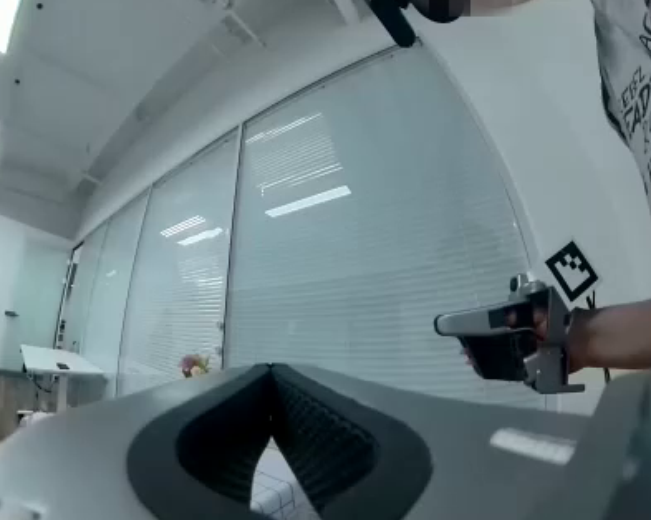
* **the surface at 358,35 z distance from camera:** 115.0cm
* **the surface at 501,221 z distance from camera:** 70.7cm
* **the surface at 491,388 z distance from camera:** 60.4cm
